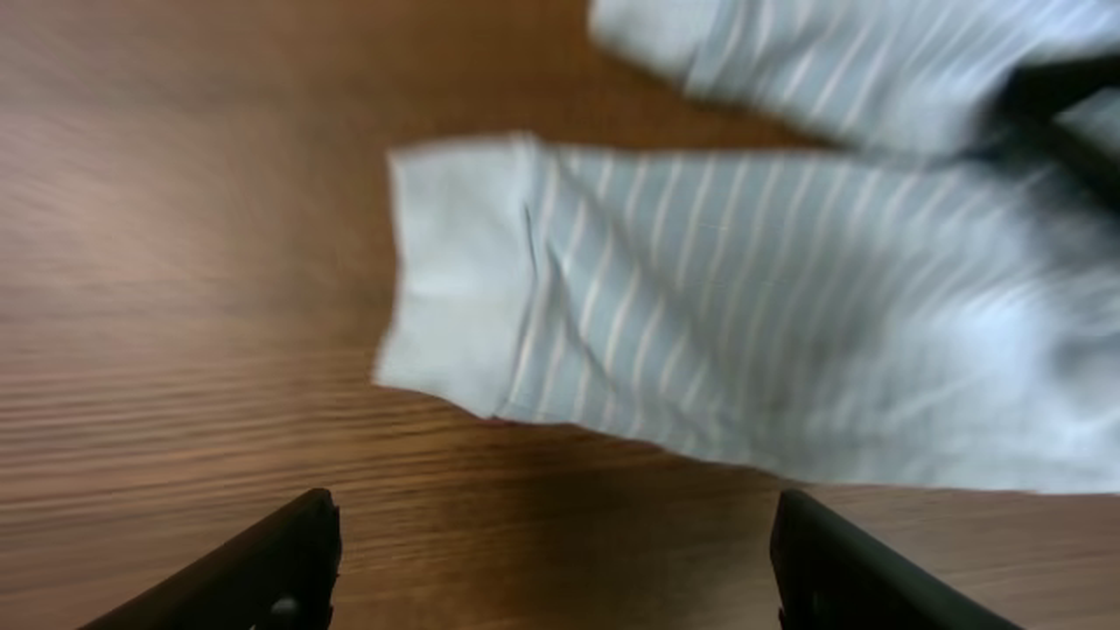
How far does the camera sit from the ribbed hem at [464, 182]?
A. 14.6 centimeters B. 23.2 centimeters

A

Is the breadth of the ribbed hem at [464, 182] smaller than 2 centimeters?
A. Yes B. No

B

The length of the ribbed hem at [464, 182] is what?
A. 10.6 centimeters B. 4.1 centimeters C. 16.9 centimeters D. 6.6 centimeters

D

